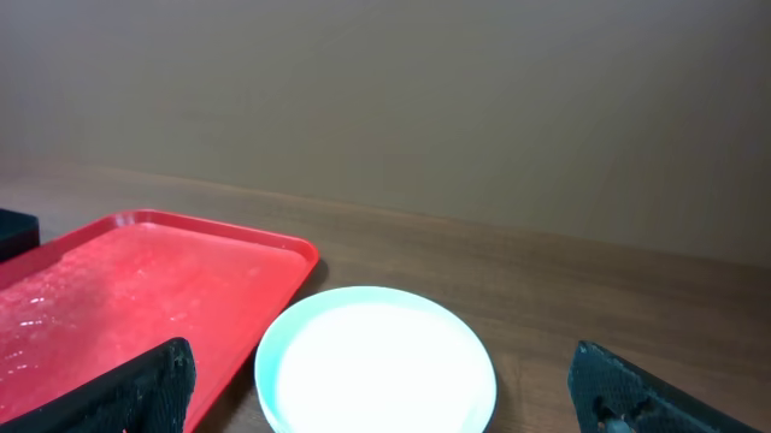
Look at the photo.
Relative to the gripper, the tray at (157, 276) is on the left.
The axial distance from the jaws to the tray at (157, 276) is 28 centimeters.
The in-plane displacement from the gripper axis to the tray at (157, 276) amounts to 25 centimeters to the left and 16 centimeters down.
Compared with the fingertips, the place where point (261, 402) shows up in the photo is lower.
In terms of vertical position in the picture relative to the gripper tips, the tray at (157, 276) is further up.
